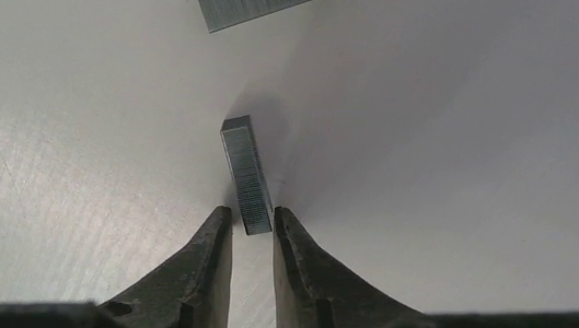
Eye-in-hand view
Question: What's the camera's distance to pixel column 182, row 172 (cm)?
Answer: 14.4 centimeters

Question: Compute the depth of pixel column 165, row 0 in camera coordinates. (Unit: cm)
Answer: 12.5 centimeters

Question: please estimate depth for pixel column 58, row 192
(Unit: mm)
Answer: 145 millimeters

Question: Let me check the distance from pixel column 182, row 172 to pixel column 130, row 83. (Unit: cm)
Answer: 3.1 centimeters

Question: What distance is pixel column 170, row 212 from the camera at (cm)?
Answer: 14.9 centimeters

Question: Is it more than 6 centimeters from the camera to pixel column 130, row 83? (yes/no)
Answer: Yes

